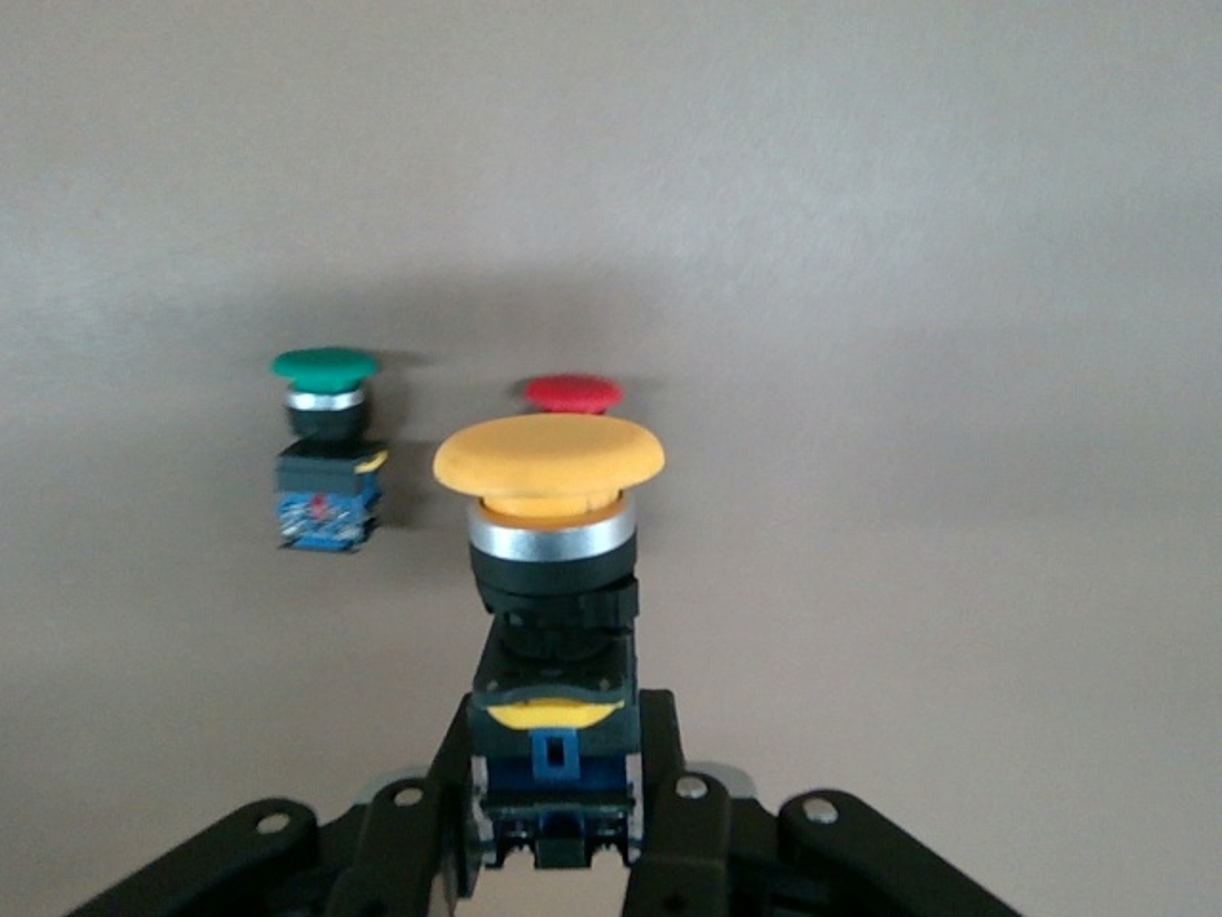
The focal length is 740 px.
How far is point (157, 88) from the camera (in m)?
0.28
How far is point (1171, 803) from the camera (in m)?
0.37
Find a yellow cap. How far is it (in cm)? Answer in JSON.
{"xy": [537, 467], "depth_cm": 12.7}
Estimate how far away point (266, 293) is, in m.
0.30
